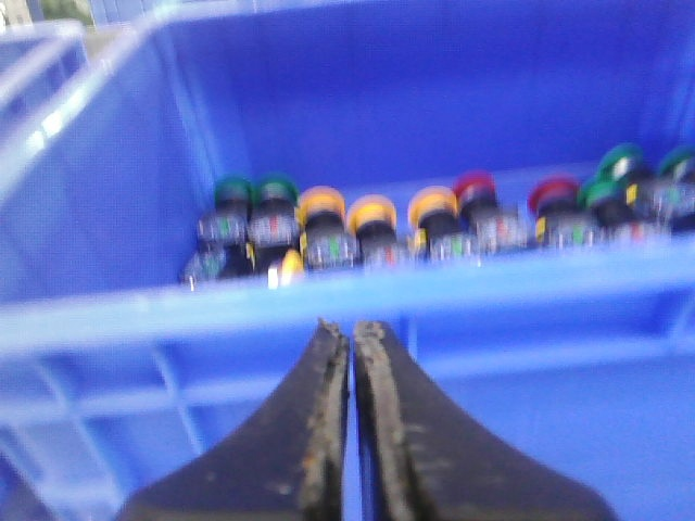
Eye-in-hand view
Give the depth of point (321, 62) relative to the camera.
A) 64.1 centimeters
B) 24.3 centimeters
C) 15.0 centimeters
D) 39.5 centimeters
D
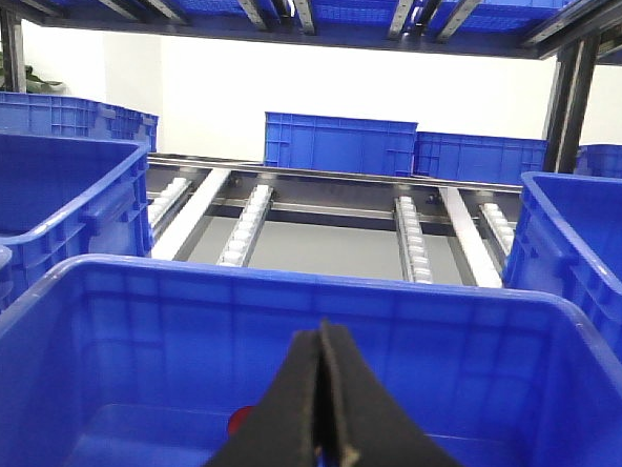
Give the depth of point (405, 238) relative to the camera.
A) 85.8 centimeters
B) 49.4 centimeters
A
